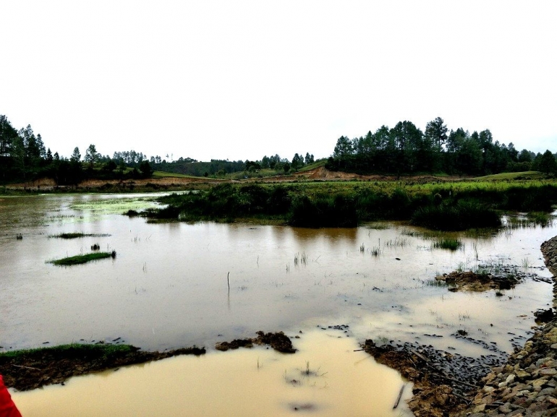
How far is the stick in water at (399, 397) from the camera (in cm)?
489.1
